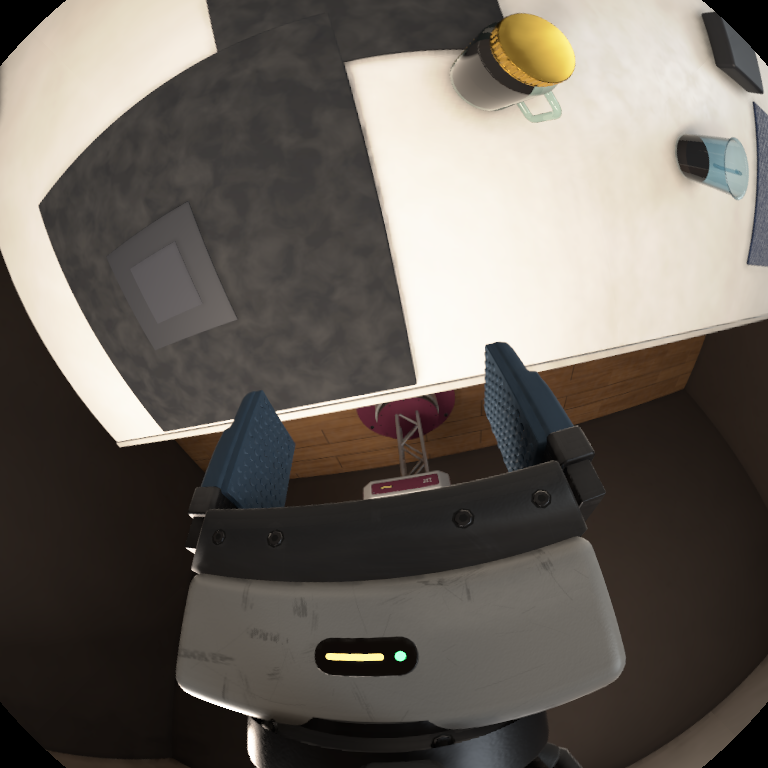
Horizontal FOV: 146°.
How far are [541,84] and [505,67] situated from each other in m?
0.036

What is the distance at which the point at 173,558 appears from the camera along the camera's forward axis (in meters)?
1.487

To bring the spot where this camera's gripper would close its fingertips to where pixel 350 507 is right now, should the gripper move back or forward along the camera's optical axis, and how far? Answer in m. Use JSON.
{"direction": "back", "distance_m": 0.066}

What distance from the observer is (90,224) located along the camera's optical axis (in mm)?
274

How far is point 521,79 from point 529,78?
0.012 meters

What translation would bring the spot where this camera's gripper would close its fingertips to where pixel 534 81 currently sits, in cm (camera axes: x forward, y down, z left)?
(0.9, -26.9, -13.2)

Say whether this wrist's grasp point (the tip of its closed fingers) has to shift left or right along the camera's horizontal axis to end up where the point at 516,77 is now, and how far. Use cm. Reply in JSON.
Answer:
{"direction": "right", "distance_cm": 11.9}

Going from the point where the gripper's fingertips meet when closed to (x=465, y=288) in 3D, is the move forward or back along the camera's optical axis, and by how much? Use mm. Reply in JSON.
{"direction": "forward", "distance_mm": 291}

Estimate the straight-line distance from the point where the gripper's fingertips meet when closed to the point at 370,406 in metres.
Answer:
1.538

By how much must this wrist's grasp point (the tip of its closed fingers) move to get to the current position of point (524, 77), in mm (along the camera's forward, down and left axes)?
(9, -273, -124)

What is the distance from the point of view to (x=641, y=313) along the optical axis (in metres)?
0.445

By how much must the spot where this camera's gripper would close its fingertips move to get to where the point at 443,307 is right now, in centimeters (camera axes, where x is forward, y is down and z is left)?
(31.0, -12.4, -9.3)

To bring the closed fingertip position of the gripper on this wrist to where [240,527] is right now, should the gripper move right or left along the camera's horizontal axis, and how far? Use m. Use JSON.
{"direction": "left", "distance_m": 0.034}

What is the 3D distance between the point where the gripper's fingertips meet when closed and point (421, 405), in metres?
1.406

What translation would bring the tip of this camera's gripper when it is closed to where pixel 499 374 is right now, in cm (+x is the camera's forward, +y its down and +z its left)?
(-2.8, -1.1, -4.4)

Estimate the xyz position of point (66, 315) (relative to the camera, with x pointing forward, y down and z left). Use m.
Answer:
(0.371, -0.147, 0.681)

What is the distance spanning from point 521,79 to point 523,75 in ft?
0.034

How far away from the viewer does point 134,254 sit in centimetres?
32.5

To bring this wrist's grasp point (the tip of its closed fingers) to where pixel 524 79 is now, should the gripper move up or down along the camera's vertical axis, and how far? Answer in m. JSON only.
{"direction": "up", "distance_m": 0.273}

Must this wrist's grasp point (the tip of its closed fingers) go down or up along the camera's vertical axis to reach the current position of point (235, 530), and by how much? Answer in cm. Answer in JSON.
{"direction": "down", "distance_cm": 3.0}
